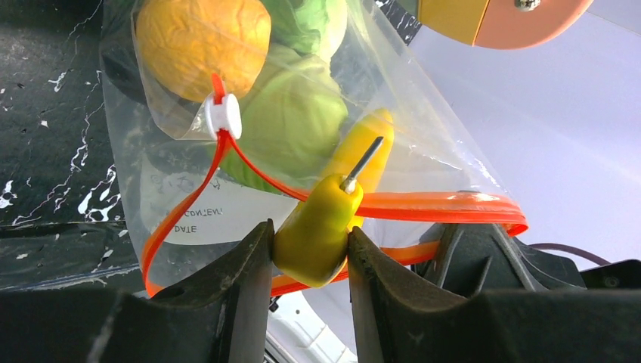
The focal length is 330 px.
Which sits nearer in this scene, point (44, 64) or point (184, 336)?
point (184, 336)

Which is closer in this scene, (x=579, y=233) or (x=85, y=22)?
(x=85, y=22)

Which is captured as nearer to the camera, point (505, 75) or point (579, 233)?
point (579, 233)

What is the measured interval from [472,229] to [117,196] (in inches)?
13.11

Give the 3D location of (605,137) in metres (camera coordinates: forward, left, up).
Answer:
(0.643, -0.581, 0.094)

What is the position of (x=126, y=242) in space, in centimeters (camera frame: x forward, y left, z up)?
(39.5, 22.9, -7.0)

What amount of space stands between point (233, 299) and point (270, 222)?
66 millimetres

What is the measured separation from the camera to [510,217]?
0.491 feet

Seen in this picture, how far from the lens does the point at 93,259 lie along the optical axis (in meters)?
0.366

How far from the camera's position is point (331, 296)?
2.613 ft

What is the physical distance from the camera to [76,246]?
1.098 ft

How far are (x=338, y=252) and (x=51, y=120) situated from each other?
0.247 m

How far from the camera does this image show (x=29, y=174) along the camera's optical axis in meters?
0.253

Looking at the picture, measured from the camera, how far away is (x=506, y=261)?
167mm

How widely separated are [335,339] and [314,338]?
0.144ft

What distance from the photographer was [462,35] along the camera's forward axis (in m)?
0.393

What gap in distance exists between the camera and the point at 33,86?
0.721ft
